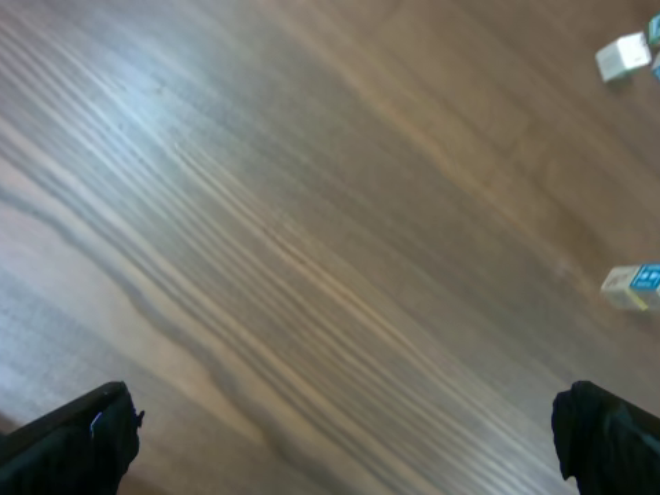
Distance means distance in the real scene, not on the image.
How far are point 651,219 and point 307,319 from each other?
364 millimetres

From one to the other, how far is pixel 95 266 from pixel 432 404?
28.1 centimetres

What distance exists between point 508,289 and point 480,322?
0.133 feet

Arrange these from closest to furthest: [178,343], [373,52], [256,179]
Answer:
[178,343] → [256,179] → [373,52]

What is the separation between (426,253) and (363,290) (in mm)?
64

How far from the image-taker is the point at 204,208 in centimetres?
34.2

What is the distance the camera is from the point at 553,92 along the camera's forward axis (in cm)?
42.3

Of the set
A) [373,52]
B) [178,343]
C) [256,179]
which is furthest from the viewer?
[373,52]

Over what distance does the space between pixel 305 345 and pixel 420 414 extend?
112 millimetres

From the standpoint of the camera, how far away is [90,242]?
0.324 meters

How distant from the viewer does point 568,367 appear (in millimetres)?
398

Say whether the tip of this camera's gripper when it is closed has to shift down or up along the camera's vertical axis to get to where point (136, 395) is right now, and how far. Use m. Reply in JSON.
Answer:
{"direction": "down", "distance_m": 0.071}

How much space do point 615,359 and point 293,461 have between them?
0.313 metres

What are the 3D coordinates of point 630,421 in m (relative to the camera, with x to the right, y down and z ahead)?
(0.050, 0.029, 0.072)

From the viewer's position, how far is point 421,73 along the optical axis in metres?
0.393

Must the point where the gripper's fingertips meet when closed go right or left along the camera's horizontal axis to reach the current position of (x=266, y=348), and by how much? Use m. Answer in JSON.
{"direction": "left", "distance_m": 0.052}

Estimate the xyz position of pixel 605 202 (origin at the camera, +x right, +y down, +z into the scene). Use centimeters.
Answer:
(27.2, -4.4, 42.4)

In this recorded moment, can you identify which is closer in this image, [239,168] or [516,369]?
[239,168]

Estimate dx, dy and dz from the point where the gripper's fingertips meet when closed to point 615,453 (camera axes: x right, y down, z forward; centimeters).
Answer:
(4.7, 0.2, -1.9)

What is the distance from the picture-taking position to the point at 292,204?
35.7 centimetres

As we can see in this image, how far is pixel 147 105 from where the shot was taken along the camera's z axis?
340 millimetres

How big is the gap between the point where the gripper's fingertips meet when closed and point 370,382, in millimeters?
274

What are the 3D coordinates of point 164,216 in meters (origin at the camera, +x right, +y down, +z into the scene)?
(-0.122, -0.023, 0.336)

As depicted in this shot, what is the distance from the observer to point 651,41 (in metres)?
0.454

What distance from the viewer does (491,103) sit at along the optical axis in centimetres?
40.6

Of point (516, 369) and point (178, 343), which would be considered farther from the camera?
point (516, 369)
